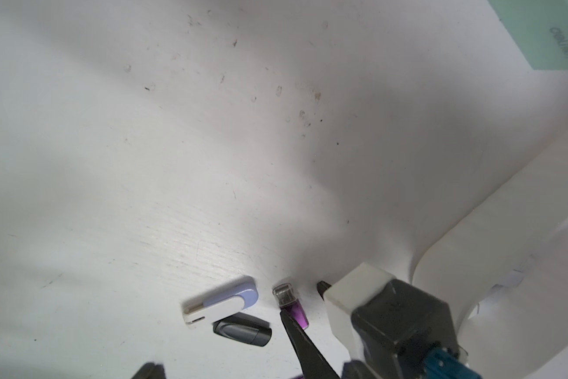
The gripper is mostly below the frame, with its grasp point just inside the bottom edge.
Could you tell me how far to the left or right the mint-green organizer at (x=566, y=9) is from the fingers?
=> right: 7.3 in
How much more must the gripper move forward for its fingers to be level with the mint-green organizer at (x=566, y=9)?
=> 5.6 in
